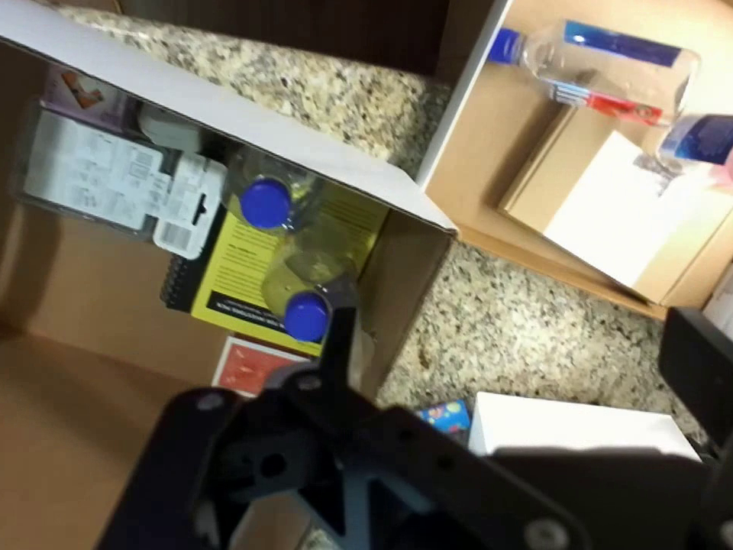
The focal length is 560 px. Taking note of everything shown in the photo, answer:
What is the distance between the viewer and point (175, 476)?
0.297 ft

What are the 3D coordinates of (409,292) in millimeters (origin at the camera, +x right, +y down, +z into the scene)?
(30, 12, 382)

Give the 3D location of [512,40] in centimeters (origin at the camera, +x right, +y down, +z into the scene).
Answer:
(13.5, -21.6, 50.7)

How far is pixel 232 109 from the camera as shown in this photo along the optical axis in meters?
0.406

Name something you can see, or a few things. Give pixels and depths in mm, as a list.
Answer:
- shallow cardboard box [553,272]: 589 mm
- yellow notebook [248,275]: 554 mm

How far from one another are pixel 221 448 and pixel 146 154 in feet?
1.582

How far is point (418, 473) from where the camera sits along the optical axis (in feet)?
0.272

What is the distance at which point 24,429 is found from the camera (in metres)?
0.480

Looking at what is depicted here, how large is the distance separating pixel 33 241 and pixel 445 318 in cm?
42.3

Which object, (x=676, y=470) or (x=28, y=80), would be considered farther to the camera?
(x=28, y=80)

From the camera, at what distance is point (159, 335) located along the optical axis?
0.609 m

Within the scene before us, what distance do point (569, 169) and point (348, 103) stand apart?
231 millimetres

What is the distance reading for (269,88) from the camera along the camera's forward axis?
0.539 m

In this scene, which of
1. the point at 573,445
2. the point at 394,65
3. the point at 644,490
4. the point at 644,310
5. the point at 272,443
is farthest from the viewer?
the point at 394,65

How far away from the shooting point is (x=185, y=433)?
101 millimetres

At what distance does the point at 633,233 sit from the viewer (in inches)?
22.96

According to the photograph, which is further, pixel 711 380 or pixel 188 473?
pixel 711 380

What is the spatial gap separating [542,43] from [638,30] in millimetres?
110
